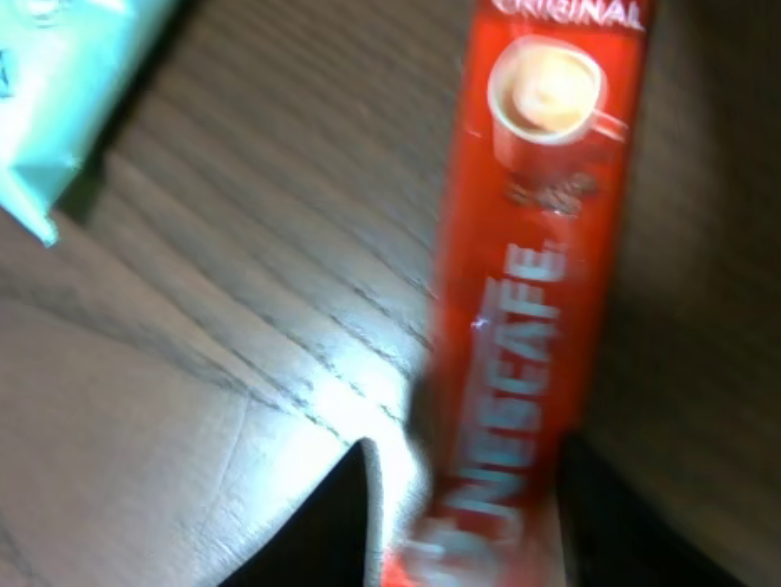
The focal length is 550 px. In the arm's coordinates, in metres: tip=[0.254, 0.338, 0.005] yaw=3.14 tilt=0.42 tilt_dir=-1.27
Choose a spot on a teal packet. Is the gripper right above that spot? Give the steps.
Teal packet: pixel (37, 47)
Spot straight below the gripper: (454, 482)
Offset right in the image ≈ -0.070 m
Offset up in the image ≈ 0.074 m
Image right, in the arm's axes = (cos(yaw), sin(yaw)) = (cos(3.14), sin(3.14)) = (-1.000, 0.002)
Image up, in the arm's axes = (-sin(yaw), cos(yaw)) = (-0.002, -1.000)
Move = offset right · image right + offset up · image up = -0.070 · (-1.000, 0.002) + 0.074 · (-0.002, -1.000) = (0.070, -0.074) m
Target = tip + move = (0.254, 0.338) + (0.070, -0.074) = (0.324, 0.264) m
Distance to move = √(0.070² + (-0.074)²) = 0.102 m
Lined up (within 0.02 m)? 0.102 ≥ 0.02, so no
